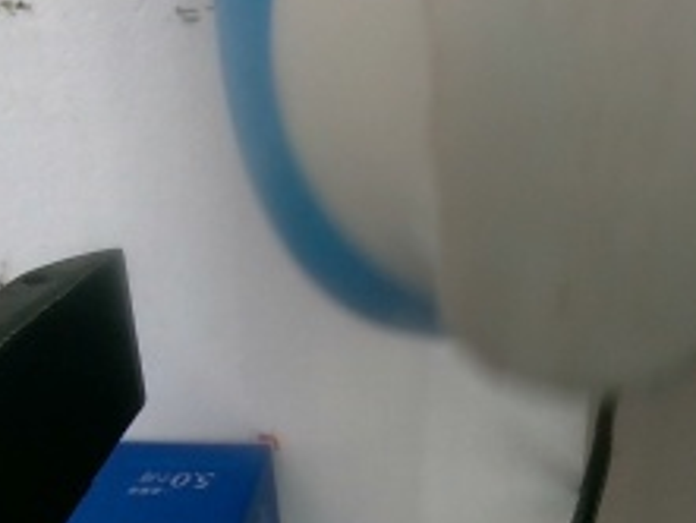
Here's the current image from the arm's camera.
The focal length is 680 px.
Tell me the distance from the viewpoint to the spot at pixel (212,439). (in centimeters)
32.0cm
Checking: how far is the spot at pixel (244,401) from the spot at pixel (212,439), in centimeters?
2.6cm
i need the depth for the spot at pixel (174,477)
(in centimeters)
29.7cm
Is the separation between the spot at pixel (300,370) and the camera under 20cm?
No
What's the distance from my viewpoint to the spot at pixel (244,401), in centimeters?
31.2cm
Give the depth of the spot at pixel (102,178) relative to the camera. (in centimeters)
28.6cm
